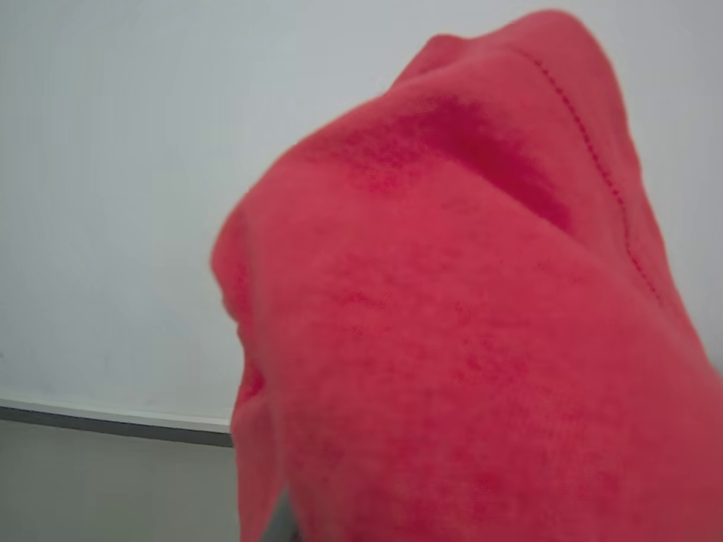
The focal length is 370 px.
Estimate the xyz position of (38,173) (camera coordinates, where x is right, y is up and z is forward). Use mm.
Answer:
(-520, 156, 627)

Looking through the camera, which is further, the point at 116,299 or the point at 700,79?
the point at 116,299

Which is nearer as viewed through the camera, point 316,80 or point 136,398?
point 316,80

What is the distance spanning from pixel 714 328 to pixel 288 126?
70.1 cm

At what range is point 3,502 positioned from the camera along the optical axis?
2.086 feet

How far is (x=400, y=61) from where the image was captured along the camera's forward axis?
0.483 meters

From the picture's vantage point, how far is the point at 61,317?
71.4 cm

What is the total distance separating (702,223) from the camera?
0.466 meters

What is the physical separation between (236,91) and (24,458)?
828mm

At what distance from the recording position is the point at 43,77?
57.6cm

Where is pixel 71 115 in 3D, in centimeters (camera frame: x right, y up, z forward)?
(-43.3, 23.2, 58.6)

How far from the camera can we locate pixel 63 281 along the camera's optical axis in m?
0.686

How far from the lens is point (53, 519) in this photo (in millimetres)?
608

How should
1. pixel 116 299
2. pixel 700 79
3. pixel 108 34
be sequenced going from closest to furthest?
pixel 700 79
pixel 108 34
pixel 116 299

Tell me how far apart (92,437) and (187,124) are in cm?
68.9

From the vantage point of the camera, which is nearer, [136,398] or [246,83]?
[246,83]

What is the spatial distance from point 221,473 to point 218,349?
0.247 meters

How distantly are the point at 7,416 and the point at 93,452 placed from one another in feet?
0.822

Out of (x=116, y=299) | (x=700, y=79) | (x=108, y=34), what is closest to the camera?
(x=700, y=79)

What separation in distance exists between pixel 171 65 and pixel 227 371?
0.490m

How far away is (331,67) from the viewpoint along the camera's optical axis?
0.503 m

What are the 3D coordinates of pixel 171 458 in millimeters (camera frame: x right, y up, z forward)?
(-383, -377, 732)

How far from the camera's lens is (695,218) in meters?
0.466
